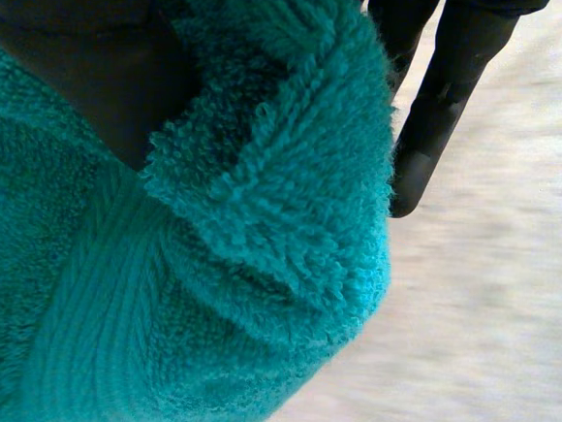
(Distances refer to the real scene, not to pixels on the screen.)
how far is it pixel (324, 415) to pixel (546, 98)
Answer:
About 54.2 cm
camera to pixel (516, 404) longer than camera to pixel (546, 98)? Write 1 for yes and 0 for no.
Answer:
0
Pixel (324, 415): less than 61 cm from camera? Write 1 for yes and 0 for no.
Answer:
1
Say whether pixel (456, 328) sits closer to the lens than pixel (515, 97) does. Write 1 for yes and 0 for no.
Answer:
1
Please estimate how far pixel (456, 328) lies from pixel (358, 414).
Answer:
About 16.2 cm
